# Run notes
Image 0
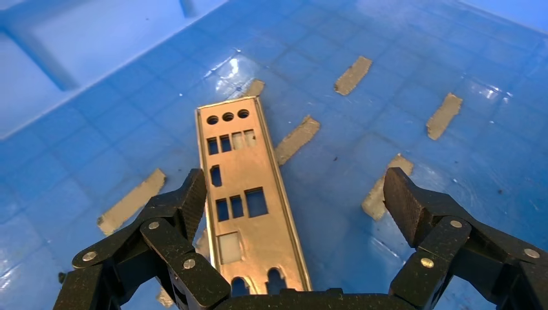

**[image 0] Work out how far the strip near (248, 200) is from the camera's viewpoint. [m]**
0.192 meters

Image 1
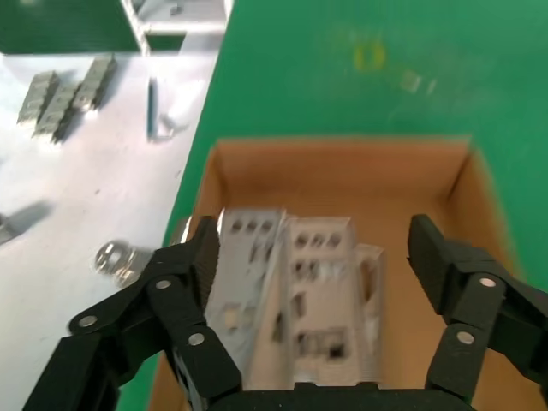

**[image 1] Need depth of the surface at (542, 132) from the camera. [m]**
0.317 meters

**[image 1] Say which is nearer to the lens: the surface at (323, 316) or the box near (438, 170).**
the surface at (323, 316)

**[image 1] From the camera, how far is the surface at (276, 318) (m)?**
0.228 meters

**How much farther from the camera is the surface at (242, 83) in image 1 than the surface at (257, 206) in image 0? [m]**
0.198 meters

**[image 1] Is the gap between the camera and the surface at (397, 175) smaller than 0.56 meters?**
yes

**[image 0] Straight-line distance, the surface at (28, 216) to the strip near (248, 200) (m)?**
0.152 meters

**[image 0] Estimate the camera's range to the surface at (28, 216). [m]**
0.191 meters

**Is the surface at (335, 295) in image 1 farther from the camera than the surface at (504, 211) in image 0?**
yes

